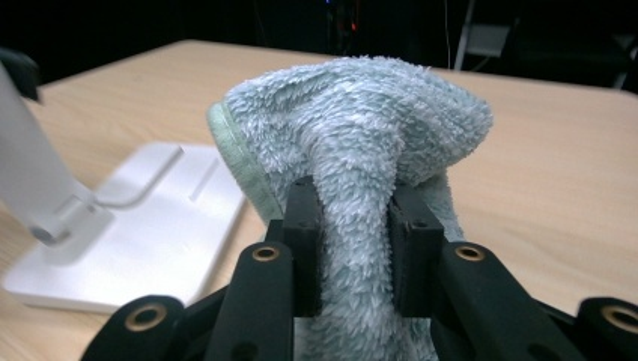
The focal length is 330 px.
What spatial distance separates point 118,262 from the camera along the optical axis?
0.209 metres

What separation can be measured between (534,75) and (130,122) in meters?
1.551

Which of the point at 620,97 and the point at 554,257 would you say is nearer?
the point at 554,257

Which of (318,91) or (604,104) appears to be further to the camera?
(604,104)

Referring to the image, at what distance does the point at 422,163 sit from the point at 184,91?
461 mm

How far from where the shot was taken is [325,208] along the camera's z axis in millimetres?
86

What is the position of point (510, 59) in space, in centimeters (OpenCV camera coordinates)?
(78.6, -49.3, 132.7)

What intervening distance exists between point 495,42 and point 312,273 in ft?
6.791

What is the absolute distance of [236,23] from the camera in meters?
1.638

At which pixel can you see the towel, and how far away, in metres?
(361,151), 0.089 metres

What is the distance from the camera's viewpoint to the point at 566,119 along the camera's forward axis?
1.229ft

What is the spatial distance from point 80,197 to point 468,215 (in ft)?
0.905

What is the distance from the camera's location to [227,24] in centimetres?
162.9

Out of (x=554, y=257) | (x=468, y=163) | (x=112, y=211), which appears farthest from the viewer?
(x=468, y=163)

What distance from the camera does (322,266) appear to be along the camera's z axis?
0.262 ft

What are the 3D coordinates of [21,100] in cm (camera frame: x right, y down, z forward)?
(-16.4, -4.4, 18.0)

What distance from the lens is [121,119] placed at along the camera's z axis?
1.345 ft

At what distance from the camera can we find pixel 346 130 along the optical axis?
0.298ft
